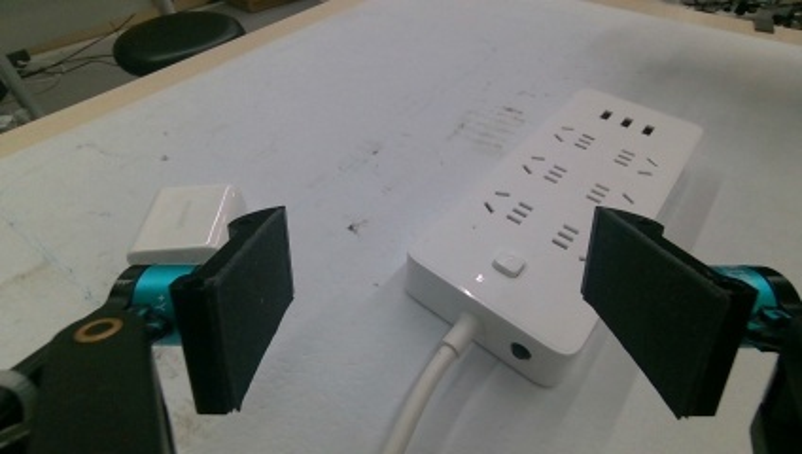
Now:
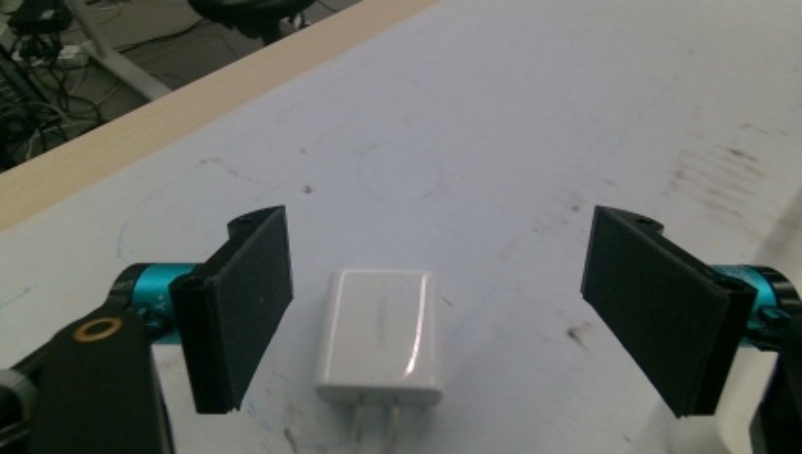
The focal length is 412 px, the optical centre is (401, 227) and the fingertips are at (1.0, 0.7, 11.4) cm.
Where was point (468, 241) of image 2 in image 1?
[285, 179]
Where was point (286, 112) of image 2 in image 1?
[157, 109]
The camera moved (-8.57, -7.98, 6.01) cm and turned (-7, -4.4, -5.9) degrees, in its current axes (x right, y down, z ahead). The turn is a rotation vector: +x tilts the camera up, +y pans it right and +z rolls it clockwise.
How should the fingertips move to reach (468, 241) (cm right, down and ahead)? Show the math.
In image 1: (285, 179)
Lens distortion: small
With the camera's turn undone = (285, 179) rotated by (7, 4.4, 5.9) degrees = (324, 118)
Parallax in x = 324 − 468 = -144 px
Pixels from centre = 324 − 401 = -77 px
Depth = (focal length × move right − pixels from centre × move ahead) / parallax = (412 × (-8.57) − (-77) × 6.01) / (-144) = (-3530.84 − (-462.77)) / (-144) = -3068.07 / (-144) = 21.3 cm
Right of the camera = (x − centre x) × depth / focal length = (468 − 401) × 21.3 / 412 = 3.5 cm
Down from the camera = (y − centre y) × depth / focal length = (241 − 227) × 21.3 / 412 = 0.7 cm
Offset = (right, down, depth) − fingertips = (3.5, 0.7, 21.3) − (1.0, 0.7, 11.4) = (2.5, 0.0, 9.9) cm
Is that point where the fingertips would close? no
